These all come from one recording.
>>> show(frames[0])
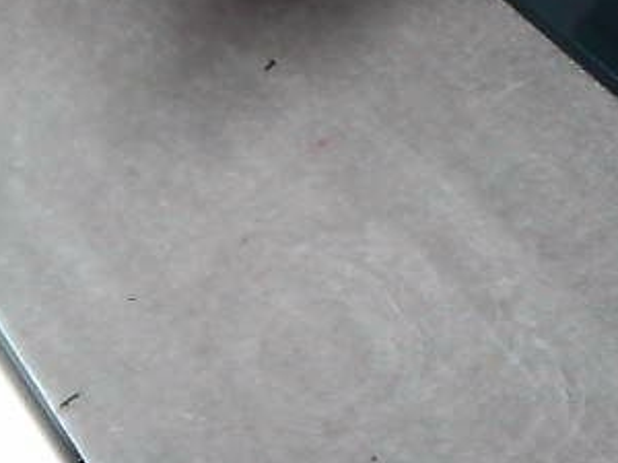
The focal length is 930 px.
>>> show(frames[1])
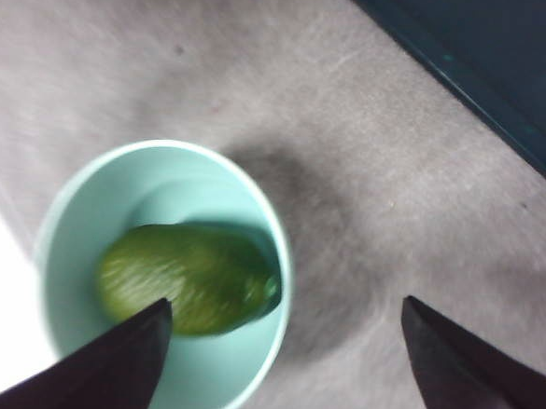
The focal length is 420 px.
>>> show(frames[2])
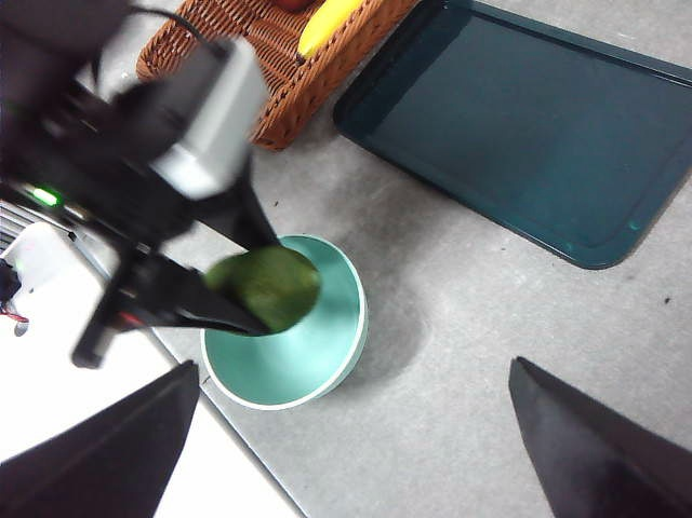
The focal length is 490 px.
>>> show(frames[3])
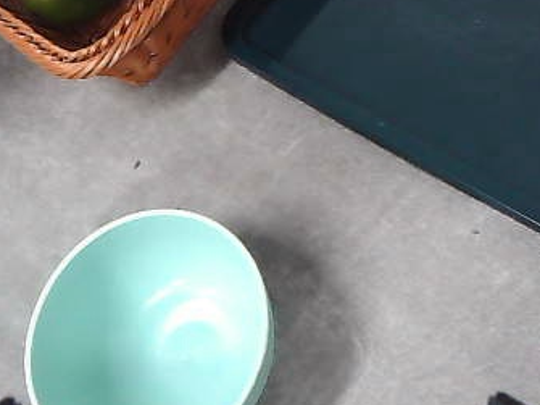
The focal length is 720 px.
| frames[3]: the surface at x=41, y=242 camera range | 431 millimetres |
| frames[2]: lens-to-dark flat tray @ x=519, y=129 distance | 375 millimetres |
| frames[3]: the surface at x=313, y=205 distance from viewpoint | 383 millimetres |
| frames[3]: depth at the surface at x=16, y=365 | 401 millimetres |
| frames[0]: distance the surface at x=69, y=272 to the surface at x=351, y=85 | 136 millimetres |
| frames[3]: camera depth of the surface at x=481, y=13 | 397 millimetres |
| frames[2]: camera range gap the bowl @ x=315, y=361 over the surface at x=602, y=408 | 262 millimetres |
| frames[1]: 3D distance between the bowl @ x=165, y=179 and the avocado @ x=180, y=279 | 58 millimetres |
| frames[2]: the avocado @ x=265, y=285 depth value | 269 millimetres |
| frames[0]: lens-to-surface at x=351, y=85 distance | 376 millimetres |
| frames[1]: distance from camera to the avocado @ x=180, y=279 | 179 millimetres |
